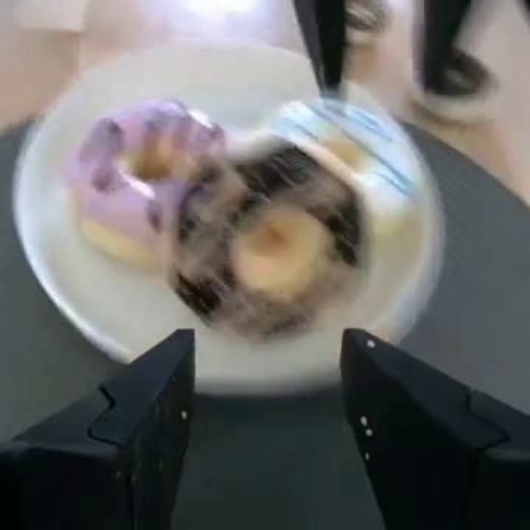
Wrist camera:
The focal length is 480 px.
Operator: What move do the gripper fingers need, in their own frame, to reach the pink-iced donut located at (146, 146)? In centimetres, please.
Robot: Left 4.9 cm, then up 3.4 cm, then forward 13.2 cm.
